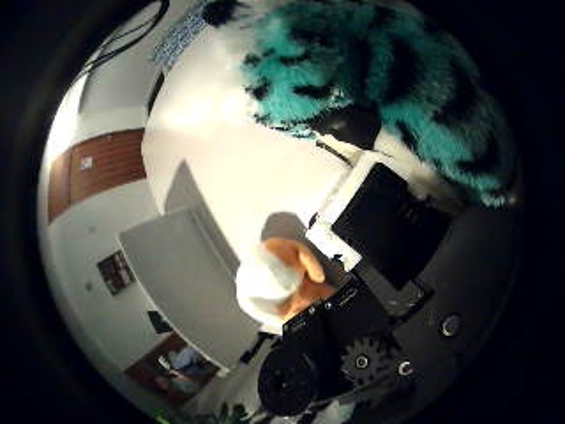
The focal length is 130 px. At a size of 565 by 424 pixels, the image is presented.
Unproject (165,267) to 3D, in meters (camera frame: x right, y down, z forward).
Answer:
(-0.186, 0.096, 0.160)

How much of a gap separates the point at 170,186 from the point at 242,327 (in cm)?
37.4

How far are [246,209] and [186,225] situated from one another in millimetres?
139

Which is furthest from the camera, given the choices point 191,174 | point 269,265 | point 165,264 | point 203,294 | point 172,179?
point 172,179

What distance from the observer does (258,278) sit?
4.58 inches

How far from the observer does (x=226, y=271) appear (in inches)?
9.81

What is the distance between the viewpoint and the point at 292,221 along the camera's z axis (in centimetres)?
16.3

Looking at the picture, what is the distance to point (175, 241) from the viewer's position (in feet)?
0.64

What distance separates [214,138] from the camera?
175 millimetres

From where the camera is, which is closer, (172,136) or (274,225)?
(274,225)

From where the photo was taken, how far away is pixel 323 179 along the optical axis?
0.13 m

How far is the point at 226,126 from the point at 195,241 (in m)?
0.21

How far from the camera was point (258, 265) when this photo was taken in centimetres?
12.0

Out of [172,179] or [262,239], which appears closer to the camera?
[262,239]

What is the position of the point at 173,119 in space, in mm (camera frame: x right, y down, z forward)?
(-240, -202, 209)

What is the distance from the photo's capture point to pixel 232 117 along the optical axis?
0.15m

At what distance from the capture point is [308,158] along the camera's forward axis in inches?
5.18

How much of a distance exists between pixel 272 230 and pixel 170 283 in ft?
0.63

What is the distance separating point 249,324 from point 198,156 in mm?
352

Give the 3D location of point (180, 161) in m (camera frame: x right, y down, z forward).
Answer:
(-0.209, -0.099, 0.230)

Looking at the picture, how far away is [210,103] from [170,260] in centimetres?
26.3

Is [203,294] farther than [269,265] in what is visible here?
Yes

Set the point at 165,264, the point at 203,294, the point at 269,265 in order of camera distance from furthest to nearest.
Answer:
the point at 203,294 > the point at 165,264 > the point at 269,265
